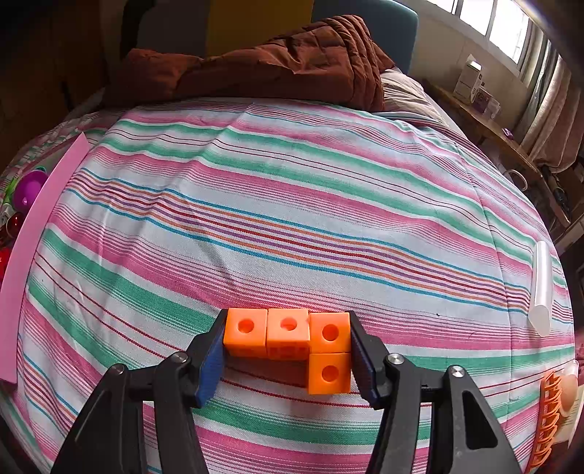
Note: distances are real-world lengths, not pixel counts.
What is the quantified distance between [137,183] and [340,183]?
0.183 metres

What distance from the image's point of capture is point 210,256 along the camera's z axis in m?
0.137

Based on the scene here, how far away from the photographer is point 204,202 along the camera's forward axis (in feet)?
0.522

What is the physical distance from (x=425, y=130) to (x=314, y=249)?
0.331 metres

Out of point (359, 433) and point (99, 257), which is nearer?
point (359, 433)

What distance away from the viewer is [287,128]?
0.728 ft

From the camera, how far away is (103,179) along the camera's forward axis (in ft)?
0.532

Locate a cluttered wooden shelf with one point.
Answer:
(485, 127)

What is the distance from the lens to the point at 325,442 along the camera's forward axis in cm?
8.6

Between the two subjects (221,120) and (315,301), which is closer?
(315,301)

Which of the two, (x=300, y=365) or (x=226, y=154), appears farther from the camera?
(x=226, y=154)

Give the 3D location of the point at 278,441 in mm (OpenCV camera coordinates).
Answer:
(-4, 96, 85)

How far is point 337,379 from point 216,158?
0.640 ft

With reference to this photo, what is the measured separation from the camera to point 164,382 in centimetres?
6.0

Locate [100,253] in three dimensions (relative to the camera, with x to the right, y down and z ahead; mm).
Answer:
(-140, -1, 125)

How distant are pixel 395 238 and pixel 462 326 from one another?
90 mm

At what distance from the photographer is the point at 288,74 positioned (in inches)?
9.26

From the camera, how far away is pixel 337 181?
185mm
